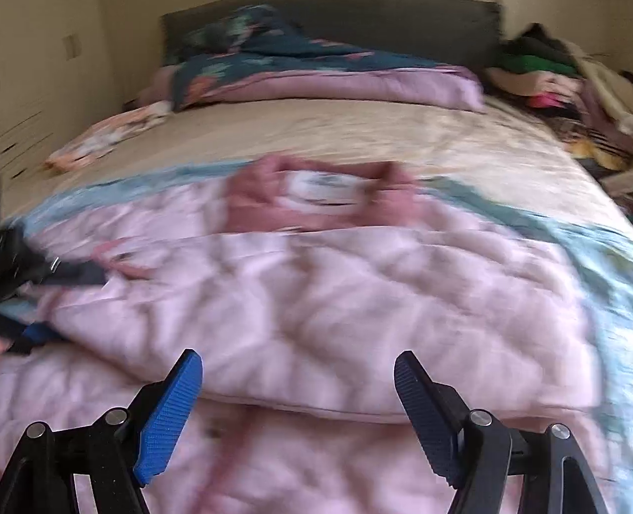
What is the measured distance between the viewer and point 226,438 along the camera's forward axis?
0.147m

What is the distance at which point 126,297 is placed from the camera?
0.625 ft

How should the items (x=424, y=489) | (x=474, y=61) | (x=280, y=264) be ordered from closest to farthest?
(x=424, y=489), (x=280, y=264), (x=474, y=61)

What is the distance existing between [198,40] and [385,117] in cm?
102.5

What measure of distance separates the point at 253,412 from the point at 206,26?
157.1 cm

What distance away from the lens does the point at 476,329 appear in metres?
0.156

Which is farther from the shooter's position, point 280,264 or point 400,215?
point 400,215

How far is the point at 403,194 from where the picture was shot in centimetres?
32.7

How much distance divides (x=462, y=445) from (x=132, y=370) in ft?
0.644

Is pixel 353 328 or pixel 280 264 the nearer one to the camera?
pixel 353 328

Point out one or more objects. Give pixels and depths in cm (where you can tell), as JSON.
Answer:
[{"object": "bed", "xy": [350, 139], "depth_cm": 60.3}, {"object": "headboard", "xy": [350, 9]}, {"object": "dark floral quilt", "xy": [267, 51], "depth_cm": 107.0}, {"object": "pink quilted jacket", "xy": [350, 472], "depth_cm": 13.0}]

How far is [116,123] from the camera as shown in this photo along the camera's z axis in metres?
0.865

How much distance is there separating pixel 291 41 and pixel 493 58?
1134 mm

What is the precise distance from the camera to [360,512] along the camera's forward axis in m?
0.111

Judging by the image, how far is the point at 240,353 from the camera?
0.541 feet

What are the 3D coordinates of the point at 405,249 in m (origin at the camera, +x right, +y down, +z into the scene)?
(0.065, -0.006, 0.216)

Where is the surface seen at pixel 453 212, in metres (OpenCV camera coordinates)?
(0.155, -0.051, 0.320)

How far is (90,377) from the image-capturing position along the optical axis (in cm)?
16.9
